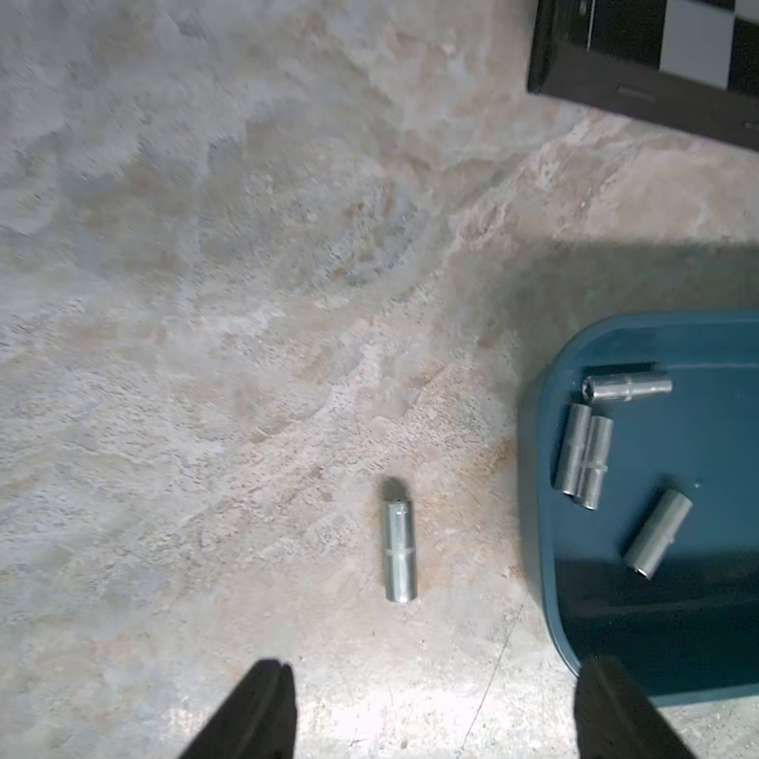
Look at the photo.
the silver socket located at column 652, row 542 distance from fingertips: 8.8 in
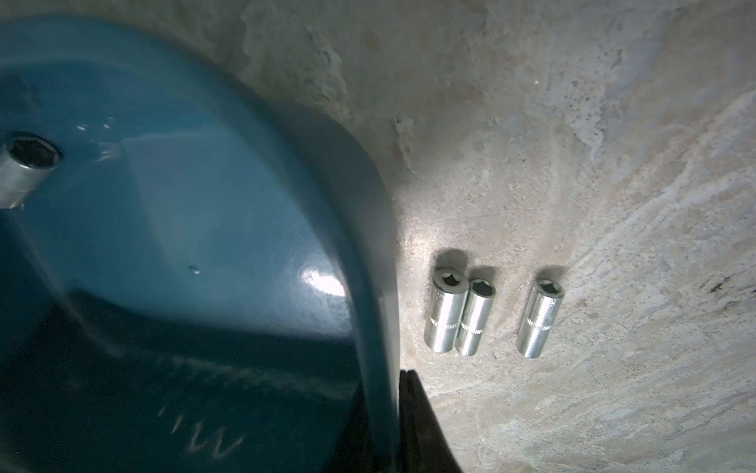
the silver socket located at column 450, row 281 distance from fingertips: 2.7 in
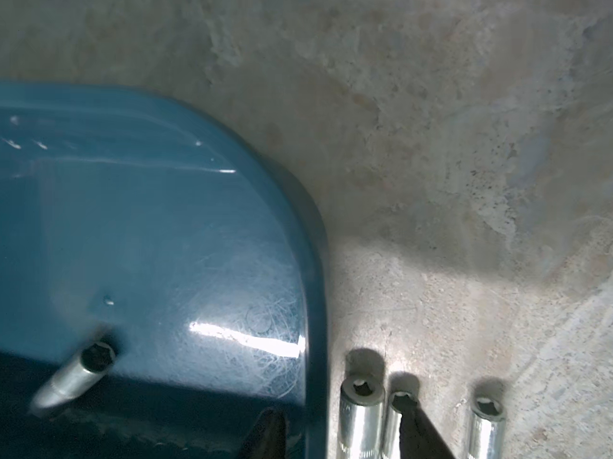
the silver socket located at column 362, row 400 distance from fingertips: 1.8 in
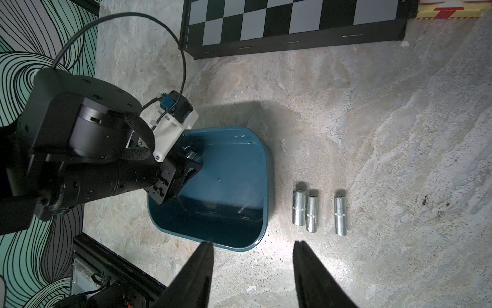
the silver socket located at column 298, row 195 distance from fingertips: 6.7 in
